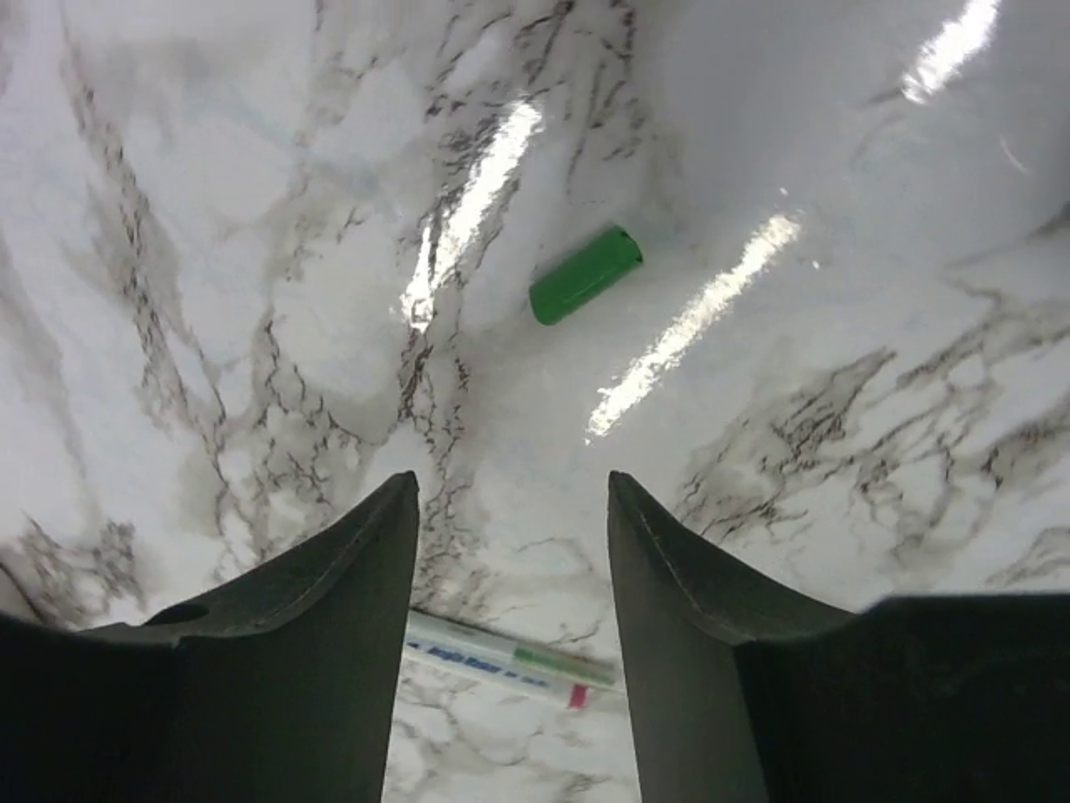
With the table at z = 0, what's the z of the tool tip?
About 5.7 cm.
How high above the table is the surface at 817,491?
About 0.0 cm.
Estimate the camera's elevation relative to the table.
About 16.1 cm.
